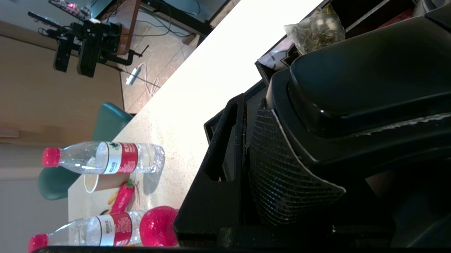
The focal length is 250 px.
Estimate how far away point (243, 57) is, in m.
0.459
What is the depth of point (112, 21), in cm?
103.7
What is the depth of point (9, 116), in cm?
198.2
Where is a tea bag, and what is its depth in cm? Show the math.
Location: (314, 32)
Opposite edges: (293, 42), (340, 21)
Span in the image = √((340 − 293)² + (42 − 21)²) = 51 px
True span ≈ 4.8 cm
Depth = focal length × true span ÷ span in the image = 250 × 4.8 ÷ 51 = 23.5 cm
